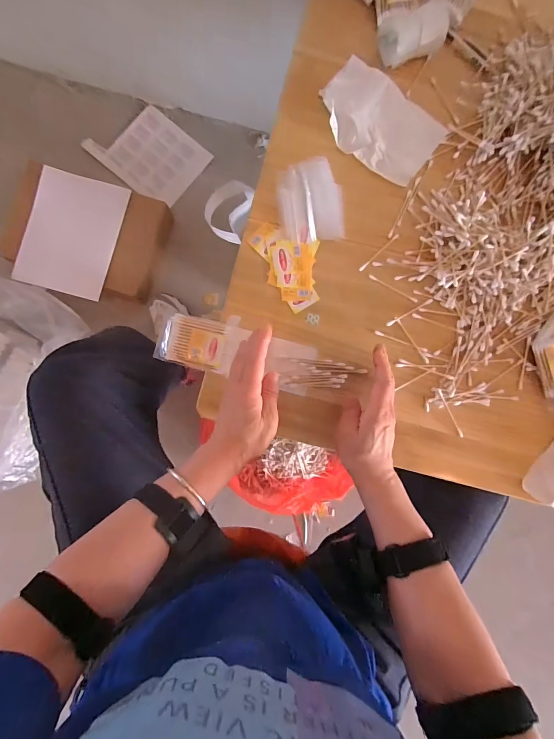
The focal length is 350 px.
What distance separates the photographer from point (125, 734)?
0.565 feet

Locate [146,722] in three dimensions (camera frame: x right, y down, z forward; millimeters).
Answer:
(-67, 181, 177)

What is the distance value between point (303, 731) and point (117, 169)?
144.9cm

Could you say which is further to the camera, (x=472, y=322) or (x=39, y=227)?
(x=39, y=227)

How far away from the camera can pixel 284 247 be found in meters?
0.471

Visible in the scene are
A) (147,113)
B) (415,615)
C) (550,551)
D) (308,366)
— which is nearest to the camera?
(415,615)

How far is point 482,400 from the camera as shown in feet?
1.544

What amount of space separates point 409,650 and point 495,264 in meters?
0.444

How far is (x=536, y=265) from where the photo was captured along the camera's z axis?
1.522 ft

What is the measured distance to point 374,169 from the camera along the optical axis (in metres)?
0.484

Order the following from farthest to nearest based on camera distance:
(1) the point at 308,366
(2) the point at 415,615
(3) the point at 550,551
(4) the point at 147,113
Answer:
(4) the point at 147,113, (3) the point at 550,551, (1) the point at 308,366, (2) the point at 415,615

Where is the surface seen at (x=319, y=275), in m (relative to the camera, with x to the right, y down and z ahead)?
(0.059, -0.128, 0.473)

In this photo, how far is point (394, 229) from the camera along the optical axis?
481 millimetres

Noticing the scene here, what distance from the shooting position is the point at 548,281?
0.464 meters

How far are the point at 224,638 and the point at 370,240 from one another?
479 mm

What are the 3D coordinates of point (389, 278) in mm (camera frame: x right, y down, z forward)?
(155, -125, 477)

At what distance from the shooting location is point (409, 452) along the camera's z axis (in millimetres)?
465

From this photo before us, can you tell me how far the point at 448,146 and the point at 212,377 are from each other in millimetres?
461

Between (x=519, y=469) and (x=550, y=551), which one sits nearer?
(x=519, y=469)

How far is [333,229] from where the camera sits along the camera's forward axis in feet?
1.561

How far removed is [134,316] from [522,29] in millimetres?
1047

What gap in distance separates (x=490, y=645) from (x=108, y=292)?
1115mm

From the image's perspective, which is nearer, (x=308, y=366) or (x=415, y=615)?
(x=415, y=615)
